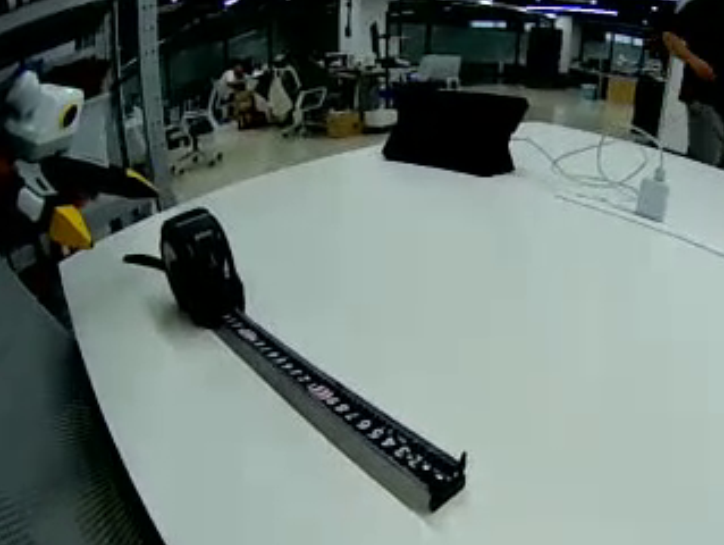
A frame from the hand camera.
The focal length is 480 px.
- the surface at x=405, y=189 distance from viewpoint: 692mm.
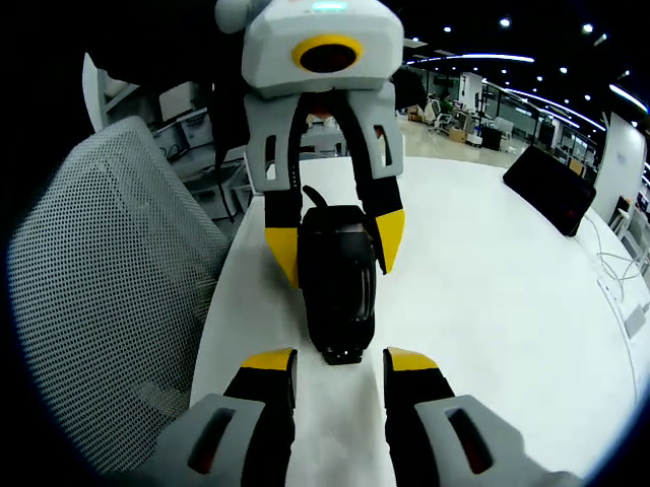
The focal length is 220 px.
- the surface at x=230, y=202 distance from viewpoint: 1249mm.
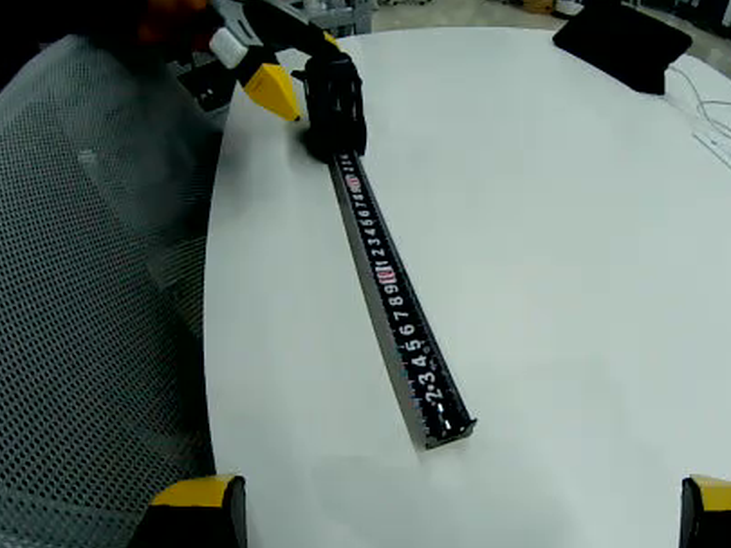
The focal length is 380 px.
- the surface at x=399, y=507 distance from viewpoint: 159mm.
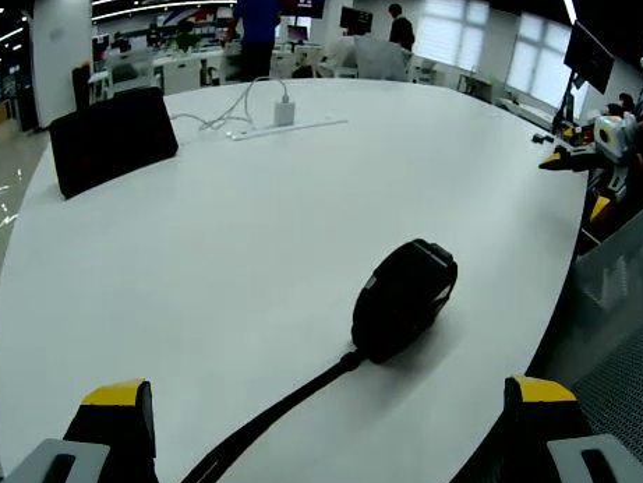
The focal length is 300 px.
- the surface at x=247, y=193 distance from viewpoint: 387mm.
